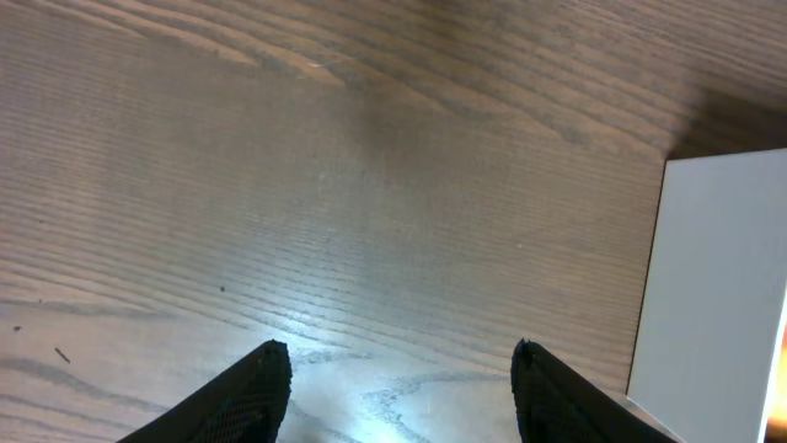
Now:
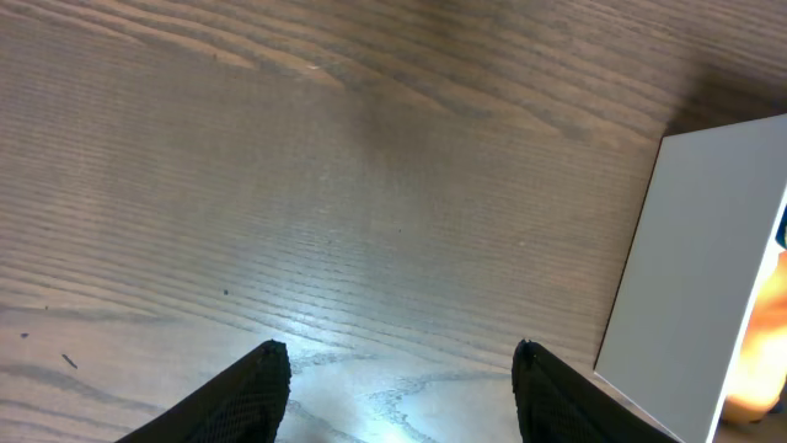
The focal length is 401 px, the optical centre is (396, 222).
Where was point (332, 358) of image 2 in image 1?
[328, 357]
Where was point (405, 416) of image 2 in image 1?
[399, 416]
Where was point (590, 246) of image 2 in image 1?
[588, 250]
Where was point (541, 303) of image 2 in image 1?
[538, 306]
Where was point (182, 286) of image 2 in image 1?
[178, 282]
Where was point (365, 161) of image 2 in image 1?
[365, 161]
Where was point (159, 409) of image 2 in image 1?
[152, 405]
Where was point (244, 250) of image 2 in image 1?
[241, 247]
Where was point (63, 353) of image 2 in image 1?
[56, 347]
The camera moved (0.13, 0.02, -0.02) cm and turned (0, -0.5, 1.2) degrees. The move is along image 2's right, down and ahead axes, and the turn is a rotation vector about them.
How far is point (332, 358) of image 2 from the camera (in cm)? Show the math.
Match in image 1: (328, 357)
Lens distortion: small
Corrected for the turn = (328, 357) rotated by (0, 0.5, -1.2) degrees = (334, 358)
Shift in x = 334 - 332 = 2 px, too small to triangulate
Depth by eye ≈ 28.6 cm
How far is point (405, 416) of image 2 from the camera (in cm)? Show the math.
Match in image 1: (399, 416)
Lens distortion: small
Corrected for the turn = (399, 416) rotated by (0, 0.5, -1.2) degrees = (407, 416)
Shift in x = 407 - 405 = 2 px, too small to triangulate
Depth by eye ≈ 29.4 cm
